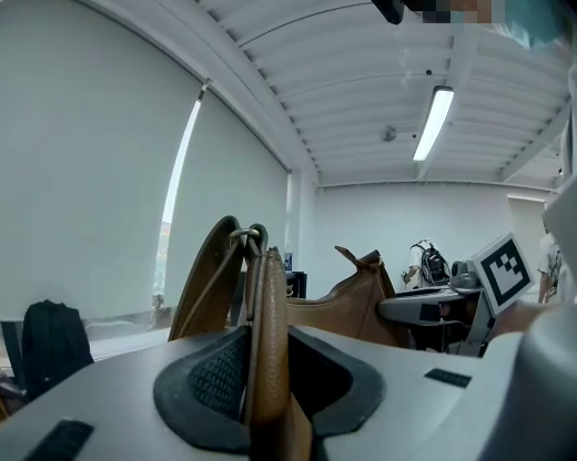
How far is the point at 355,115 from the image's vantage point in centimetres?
192.9

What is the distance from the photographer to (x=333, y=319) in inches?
6.52

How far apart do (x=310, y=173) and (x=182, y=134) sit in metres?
2.609

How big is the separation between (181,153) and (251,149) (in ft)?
3.154

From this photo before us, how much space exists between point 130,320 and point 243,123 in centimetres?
218.6

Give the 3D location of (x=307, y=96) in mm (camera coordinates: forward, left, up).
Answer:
(1707, -268, 1569)

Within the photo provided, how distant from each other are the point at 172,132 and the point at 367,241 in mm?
3407

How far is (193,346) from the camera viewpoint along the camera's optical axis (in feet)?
0.200

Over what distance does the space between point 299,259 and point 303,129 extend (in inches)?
76.50

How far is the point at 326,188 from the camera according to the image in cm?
372.6

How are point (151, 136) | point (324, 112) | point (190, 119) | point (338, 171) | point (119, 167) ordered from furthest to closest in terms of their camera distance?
point (338, 171), point (324, 112), point (190, 119), point (151, 136), point (119, 167)

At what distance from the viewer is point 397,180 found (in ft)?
10.179

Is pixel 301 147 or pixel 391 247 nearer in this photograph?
pixel 301 147

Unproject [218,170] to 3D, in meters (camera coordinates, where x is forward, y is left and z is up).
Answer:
(1.301, 0.584, 0.524)

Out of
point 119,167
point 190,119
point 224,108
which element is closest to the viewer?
point 119,167

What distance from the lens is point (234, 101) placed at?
4.560 feet

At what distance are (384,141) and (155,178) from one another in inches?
92.22

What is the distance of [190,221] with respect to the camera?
1.033 metres

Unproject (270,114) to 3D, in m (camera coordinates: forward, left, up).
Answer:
(1.754, 0.179, 1.364)

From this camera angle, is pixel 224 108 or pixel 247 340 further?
pixel 224 108

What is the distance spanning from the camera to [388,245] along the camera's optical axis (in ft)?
10.041

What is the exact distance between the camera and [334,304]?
6.82 inches
